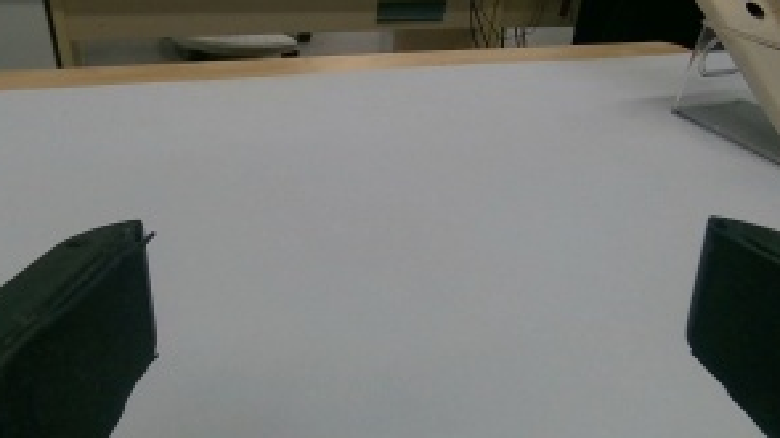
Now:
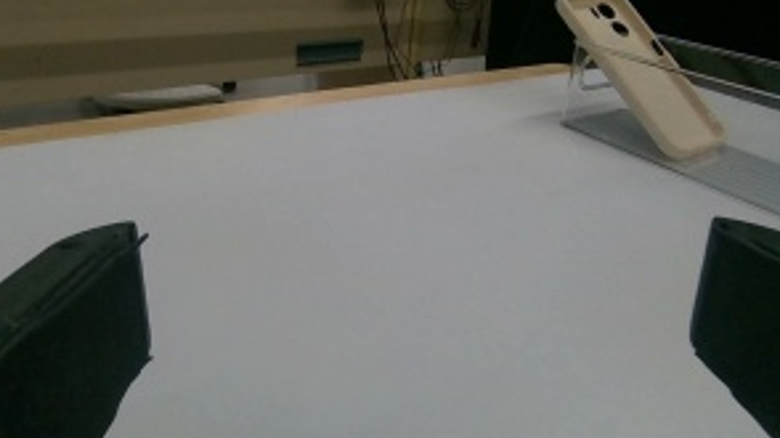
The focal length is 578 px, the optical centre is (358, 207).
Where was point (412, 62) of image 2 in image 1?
[495, 27]
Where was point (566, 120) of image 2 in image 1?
[678, 108]
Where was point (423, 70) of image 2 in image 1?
[505, 36]
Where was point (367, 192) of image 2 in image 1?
[459, 167]
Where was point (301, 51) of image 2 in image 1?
[381, 7]
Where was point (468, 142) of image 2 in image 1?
[567, 121]
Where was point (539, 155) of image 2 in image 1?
[646, 143]
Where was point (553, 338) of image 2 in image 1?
[661, 353]
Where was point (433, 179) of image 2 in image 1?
[530, 159]
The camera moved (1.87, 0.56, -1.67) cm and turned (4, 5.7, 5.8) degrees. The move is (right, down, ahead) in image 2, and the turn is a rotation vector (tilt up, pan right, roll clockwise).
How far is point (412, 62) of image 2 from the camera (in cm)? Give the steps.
Same point in image 1: (495, 27)
Lens distortion: small
With the camera's turn undone = (495, 27) rotated by (-4, -5.7, -5.8) degrees = (417, 63)
Shift in x = 417 - 412 = 5 px, too small to triangulate
Depth ≈ 181.3 cm
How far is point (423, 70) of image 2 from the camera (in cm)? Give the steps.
Same point in image 1: (505, 36)
Lens distortion: small
With the camera's turn undone = (505, 36) rotated by (-4, -5.7, -5.8) degrees = (428, 71)
Shift in x = 428 - 423 = 5 px, too small to triangulate
Depth ≈ 184.6 cm
